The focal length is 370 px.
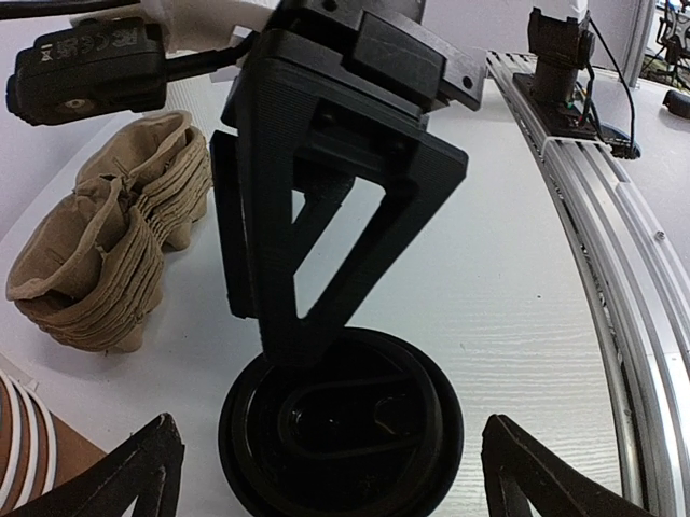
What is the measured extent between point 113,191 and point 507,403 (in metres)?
0.29

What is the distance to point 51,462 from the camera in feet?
0.36

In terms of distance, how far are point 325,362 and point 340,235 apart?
18.8 cm

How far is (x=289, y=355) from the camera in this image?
0.336 ft

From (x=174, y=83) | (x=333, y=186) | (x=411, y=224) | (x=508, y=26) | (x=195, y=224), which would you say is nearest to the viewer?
(x=411, y=224)

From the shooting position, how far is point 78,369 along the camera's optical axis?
24.2 centimetres

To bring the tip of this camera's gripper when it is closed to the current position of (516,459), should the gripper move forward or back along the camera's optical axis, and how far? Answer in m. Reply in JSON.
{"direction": "back", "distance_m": 0.021}

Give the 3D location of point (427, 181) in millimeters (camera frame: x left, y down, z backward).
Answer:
(-26, -20, -99)

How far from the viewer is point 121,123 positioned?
22.55 inches

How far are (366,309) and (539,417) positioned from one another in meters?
0.14

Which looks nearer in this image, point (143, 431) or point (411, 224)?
point (143, 431)

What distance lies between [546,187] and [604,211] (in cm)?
6.9

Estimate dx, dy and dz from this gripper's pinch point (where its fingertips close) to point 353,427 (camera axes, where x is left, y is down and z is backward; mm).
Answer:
(-7, 10, -29)

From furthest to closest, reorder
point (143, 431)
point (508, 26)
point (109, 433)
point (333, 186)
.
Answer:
point (508, 26)
point (109, 433)
point (333, 186)
point (143, 431)

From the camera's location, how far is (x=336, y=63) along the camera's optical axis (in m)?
0.08

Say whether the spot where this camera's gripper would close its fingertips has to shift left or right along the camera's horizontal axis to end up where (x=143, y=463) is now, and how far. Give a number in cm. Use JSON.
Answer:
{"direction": "left", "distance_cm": 4.6}

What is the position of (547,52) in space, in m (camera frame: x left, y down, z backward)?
(-0.276, -0.260, -0.373)

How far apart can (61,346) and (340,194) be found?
285mm

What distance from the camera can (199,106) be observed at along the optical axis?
16.78 inches

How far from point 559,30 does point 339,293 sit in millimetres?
462

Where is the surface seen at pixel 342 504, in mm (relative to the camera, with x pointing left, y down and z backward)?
(-2, 82, -100)

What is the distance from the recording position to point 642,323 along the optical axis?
8.30 inches

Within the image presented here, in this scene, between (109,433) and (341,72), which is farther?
(109,433)

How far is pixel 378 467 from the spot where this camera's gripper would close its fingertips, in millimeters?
28

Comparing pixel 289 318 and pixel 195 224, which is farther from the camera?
pixel 195 224

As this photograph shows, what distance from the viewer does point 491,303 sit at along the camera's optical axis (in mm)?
255

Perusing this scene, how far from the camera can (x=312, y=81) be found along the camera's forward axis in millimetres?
77
